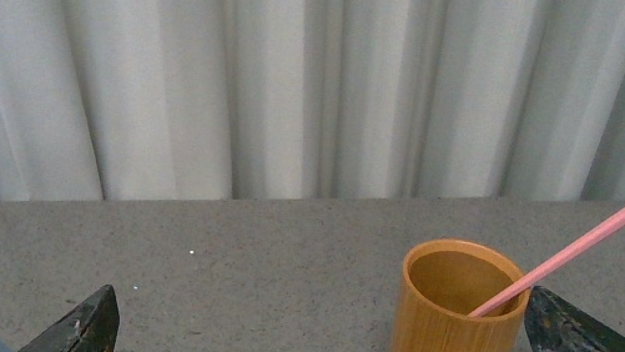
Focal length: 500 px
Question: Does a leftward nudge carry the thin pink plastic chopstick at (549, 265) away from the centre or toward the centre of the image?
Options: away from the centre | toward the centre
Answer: toward the centre

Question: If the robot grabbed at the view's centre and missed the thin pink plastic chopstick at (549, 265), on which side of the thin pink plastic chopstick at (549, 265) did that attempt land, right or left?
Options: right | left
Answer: left

